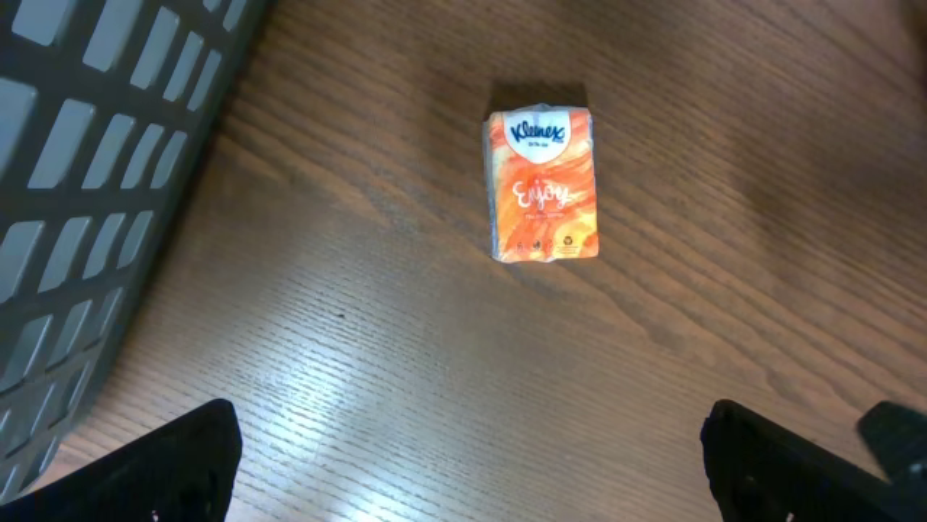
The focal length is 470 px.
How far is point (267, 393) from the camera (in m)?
0.260
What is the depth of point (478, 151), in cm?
25.7
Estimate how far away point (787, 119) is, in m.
0.269
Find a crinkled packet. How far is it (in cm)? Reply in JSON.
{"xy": [536, 137], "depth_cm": 23.1}
